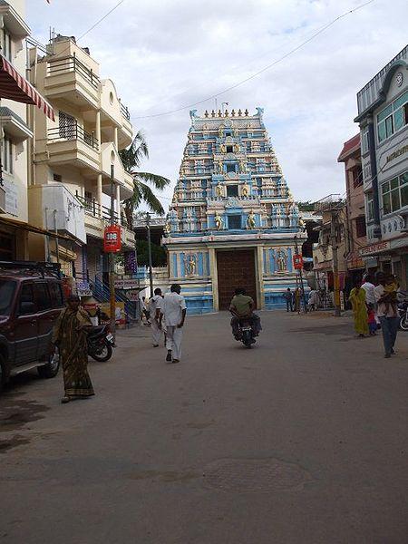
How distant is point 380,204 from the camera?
28328 millimetres

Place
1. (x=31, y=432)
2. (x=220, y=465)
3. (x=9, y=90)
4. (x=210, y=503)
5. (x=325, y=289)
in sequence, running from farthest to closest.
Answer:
(x=325, y=289) > (x=9, y=90) > (x=31, y=432) > (x=220, y=465) > (x=210, y=503)

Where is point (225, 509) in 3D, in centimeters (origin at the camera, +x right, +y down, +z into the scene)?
(15, 162, 381)

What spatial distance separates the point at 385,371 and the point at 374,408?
9.79 feet

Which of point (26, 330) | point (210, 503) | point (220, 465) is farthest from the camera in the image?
point (26, 330)

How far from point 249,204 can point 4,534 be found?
42.8m

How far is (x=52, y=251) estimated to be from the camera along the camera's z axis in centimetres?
2053

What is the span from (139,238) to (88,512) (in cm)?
5855

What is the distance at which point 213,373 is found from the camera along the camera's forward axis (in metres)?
10.2

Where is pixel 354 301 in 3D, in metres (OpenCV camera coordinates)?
(4.24, 0.83, 15.71)

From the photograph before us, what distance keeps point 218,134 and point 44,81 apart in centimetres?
2464

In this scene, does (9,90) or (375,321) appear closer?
(9,90)

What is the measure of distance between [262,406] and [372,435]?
180 centimetres

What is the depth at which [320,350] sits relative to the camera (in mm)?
13164

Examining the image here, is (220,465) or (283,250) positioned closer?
(220,465)

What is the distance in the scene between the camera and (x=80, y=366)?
8.21m

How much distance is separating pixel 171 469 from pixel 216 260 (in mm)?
40575

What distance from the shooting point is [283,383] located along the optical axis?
8.73 metres

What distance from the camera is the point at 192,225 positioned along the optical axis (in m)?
45.4

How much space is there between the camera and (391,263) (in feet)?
91.0

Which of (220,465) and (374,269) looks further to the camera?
(374,269)

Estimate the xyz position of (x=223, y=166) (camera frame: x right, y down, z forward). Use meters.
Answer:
(1.62, -8.75, 46.31)

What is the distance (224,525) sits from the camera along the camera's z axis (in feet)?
11.7
